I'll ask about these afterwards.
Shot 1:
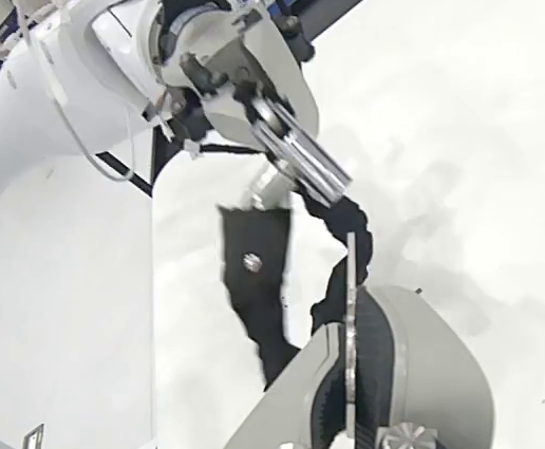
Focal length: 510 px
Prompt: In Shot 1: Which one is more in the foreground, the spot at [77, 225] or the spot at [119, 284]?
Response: The spot at [119, 284].

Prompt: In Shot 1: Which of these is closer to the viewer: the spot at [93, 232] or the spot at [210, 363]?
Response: The spot at [210, 363].

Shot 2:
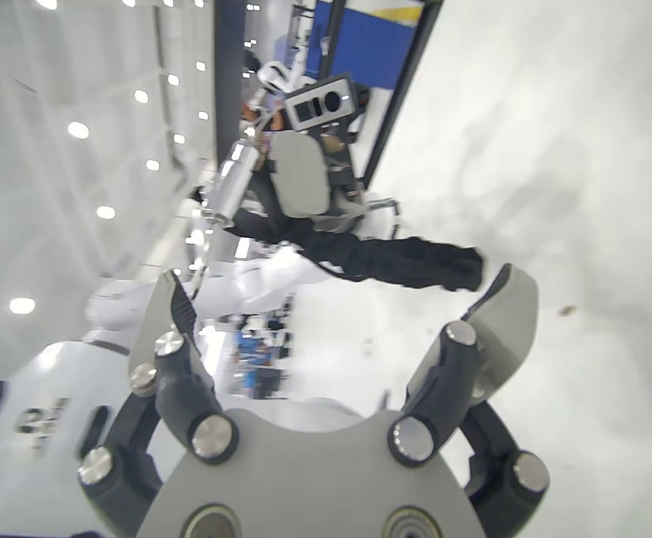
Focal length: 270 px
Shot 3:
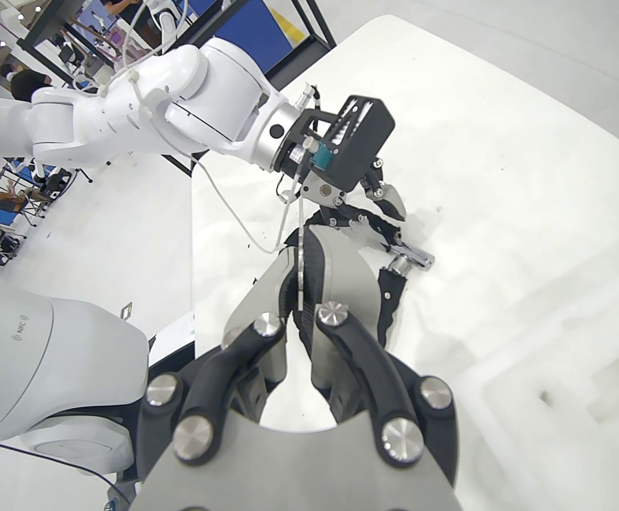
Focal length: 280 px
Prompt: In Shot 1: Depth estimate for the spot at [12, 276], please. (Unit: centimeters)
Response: 315 centimetres.

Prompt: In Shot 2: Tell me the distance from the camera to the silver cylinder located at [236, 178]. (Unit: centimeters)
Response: 14 centimetres.

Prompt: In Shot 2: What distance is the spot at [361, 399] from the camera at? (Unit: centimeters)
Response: 213 centimetres.

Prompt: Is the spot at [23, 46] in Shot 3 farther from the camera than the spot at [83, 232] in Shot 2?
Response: No.

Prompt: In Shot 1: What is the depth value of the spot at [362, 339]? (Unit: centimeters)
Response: 12 centimetres.

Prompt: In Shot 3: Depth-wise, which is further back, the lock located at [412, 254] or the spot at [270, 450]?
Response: The lock located at [412, 254].

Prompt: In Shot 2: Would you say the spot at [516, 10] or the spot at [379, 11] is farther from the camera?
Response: The spot at [379, 11].

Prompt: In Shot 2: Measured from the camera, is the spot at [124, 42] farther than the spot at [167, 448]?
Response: Yes.

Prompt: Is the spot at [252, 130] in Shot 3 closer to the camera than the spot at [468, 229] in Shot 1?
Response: Yes.

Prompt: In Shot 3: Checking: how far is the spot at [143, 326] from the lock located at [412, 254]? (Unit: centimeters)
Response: 187 centimetres.

